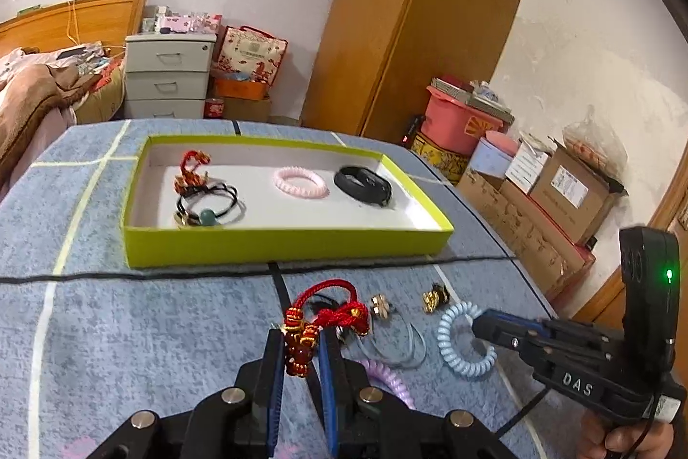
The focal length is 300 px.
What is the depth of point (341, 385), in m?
0.080
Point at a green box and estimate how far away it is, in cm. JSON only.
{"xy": [174, 245], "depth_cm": 17.0}
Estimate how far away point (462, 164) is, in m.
1.043
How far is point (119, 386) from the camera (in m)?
0.121
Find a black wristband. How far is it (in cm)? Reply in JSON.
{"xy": [367, 190], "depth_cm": 29.3}
